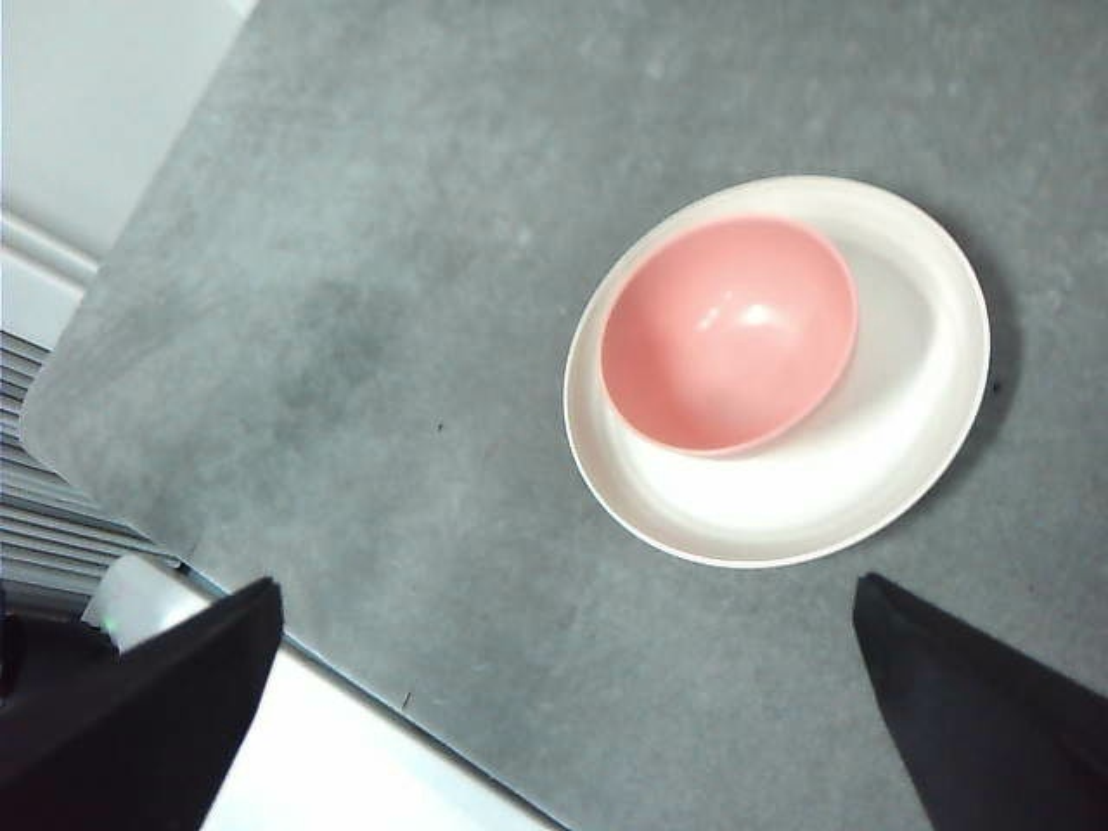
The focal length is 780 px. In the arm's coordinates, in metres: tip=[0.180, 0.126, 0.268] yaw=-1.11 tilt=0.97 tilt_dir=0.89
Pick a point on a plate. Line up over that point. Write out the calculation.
Plate: at (793, 501)
Where the gripper would land: (880, 738)
Offset right in the picture ≈ -0.020 m
Offset up in the picture ≈ 0.100 m
Picture right, in the arm's axes = (cos(yaw), sin(yaw)) = (cos(-1.11), sin(-1.11)) = (0.445, -0.896)
Picture up, in the arm's axes = (-sin(yaw), cos(yaw)) = (0.896, 0.445)
Move = offset right × picture right + offset up × picture up = -0.020 × (0.445, -0.896) + 0.100 × (0.896, 0.445) = (0.081, 0.062) m
Target = tip + move = (0.180, 0.126) + (0.081, 0.062) = (0.261, 0.188) m
Distance to move = √(0.081² + 0.062²) = 0.102 m
Lined up already (within 0.02 m)? 0.102 ≥ 0.02, so no
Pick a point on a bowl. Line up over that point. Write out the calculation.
Bowl: at (733, 324)
Where the gripper would land: (880, 738)
Offset right in the picture ≈ -0.036 m
Offset up in the picture ≈ 0.199 m
Picture right, in the arm's axes = (cos(yaw), sin(yaw)) = (cos(-1.11), sin(-1.11)) = (0.445, -0.896)
Picture up, in the arm's axes = (-sin(yaw), cos(yaw)) = (0.896, 0.445)
Move = offset right × picture right + offset up × picture up = -0.036 × (0.445, -0.896) + 0.199 × (0.896, 0.445) = (0.162, 0.121) m
Target = tip + move = (0.180, 0.126) + (0.162, 0.121) = (0.342, 0.247) m
Distance to move = √(0.162² + 0.121²) = 0.202 m
Lined up already (within 0.02 m)? 0.202 ≥ 0.02, so no
